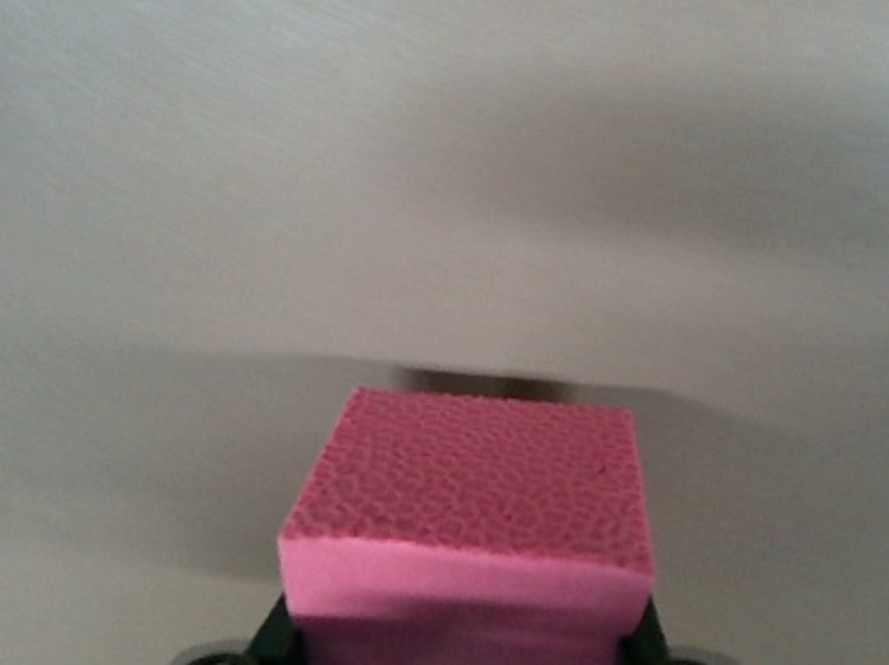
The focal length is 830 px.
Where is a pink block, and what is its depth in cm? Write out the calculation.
Location: (465, 555)
Opposite edges: (291, 605), (644, 605)
Span in pixels = 644 - 291 = 353 px
True span: about 5.5 cm
Distance = focal length * true span / span in pixels = 830 * 5.5 / 353 = 12.9 cm
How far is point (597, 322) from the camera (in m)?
0.196
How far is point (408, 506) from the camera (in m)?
0.132
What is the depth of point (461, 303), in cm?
19.6
